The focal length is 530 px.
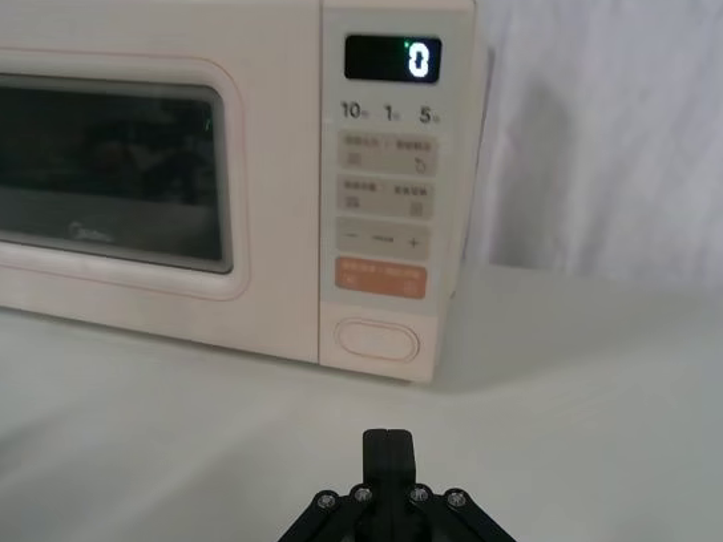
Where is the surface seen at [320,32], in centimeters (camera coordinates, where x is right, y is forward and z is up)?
(-2.2, 27.6, 12.7)

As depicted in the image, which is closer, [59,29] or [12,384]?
[59,29]

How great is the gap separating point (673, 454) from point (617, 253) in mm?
341

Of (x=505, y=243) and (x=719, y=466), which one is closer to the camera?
(x=719, y=466)

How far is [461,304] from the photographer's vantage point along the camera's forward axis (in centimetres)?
48.2

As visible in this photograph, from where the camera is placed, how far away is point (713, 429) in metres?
0.343

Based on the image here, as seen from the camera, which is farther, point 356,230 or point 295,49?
point 356,230

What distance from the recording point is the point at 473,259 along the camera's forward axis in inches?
26.31

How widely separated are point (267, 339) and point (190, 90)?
6.70 inches

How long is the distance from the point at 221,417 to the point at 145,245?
0.132 meters

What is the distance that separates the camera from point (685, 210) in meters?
0.578

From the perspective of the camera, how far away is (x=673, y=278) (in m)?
0.609

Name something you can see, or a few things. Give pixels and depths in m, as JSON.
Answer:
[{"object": "button", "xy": [378, 338], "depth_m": 0.344}]

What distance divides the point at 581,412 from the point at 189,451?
0.254 meters

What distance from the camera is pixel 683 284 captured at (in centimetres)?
61.0

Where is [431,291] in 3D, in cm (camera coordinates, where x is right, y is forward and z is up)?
(4.3, 32.2, -1.2)

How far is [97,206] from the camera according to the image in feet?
1.192

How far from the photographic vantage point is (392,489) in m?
0.144
